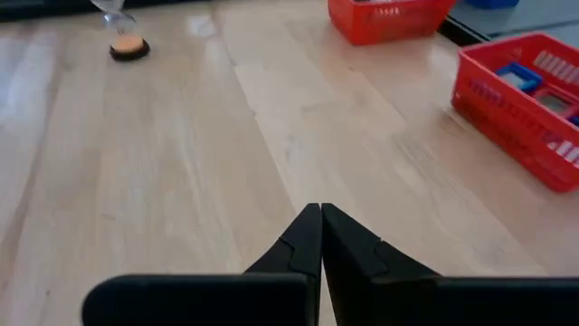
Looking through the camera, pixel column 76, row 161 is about 9.8 inches away.
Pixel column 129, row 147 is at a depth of 10.3 inches.
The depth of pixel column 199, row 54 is 14.5 inches.
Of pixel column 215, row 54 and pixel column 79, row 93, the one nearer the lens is pixel column 79, row 93.
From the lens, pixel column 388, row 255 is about 2.6 inches away.
